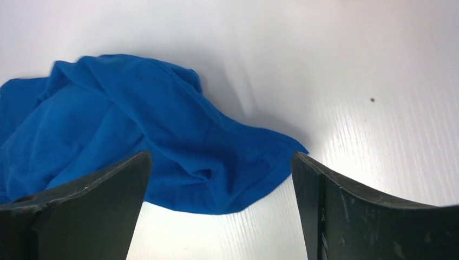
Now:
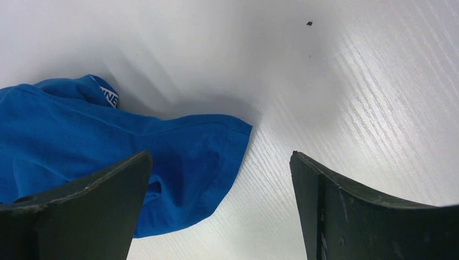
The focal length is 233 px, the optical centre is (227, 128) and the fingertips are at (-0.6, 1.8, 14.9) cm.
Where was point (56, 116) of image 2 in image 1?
[171, 91]
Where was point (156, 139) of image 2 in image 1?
[228, 136]
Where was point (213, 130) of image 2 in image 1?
[275, 145]
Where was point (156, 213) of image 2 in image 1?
[198, 195]
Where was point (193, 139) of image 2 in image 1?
[255, 147]
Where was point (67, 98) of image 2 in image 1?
[186, 82]
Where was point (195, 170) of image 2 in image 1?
[245, 171]
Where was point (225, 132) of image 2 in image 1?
[286, 150]
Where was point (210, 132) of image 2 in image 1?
[271, 146]
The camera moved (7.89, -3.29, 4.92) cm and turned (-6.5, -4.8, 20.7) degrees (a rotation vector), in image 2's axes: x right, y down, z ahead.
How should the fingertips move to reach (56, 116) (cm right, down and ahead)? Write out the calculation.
In image 1: (171, 91)
Lens distortion: small
Without the rotation = (171, 91) rotated by (6.5, 4.8, -20.7) degrees = (176, 84)
Disparity in x = 176 - 56 = 120 px
Pixels from centre = 176 - 227 = -51 px
Depth = (focal length * move right - pixels from centre * move ahead) / disparity = (233 * 7.89 - (-51) * 4.92) / 120 = (1838.37 - (-250.92)) / 120 = 2089.29 / 120 = 17.4 cm
Right of the camera = (x - centre x) * depth / focal length = (56 - 227) * 17.4 / 233 = -12.8 cm
Down from the camera = (y - centre y) * depth / focal length = (116 - 128) * 17.4 / 233 = -0.9 cm
Offset = (right, down, depth) - fingertips = (-12.8, -0.9, 17.4) - (-0.6, 1.8, 14.9) = (-12.2, -2.7, 2.5) cm
Would closing now pinch that exact spot? no
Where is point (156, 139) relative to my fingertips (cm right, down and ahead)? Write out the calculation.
In image 1: (228, 136)
Lens distortion: small
Without the rotation = (228, 136) rotated by (6.5, 4.8, -20.7) degrees = (245, 106)
Disparity in x = 245 - 156 = 89 px
Pixels from centre = 245 - 227 = 18 px
Depth = (focal length * move right - pixels from centre * move ahead) / disparity = (233 * 7.89 - 18 * 4.92) / 89 = (1838.37 - 88.56) / 89 = 1749.81 / 89 = 19.7 cm
Right of the camera = (x - centre x) * depth / focal length = (156 - 227) * 19.7 / 233 = -6.0 cm
Down from the camera = (y - centre y) * depth / focal length = (139 - 128) * 19.7 / 233 = 0.9 cm
Offset = (right, down, depth) - fingertips = (-6.0, 0.9, 19.7) - (-0.6, 1.8, 14.9) = (-5.4, -0.9, 4.8) cm
Would closing now pinch that exact spot? no
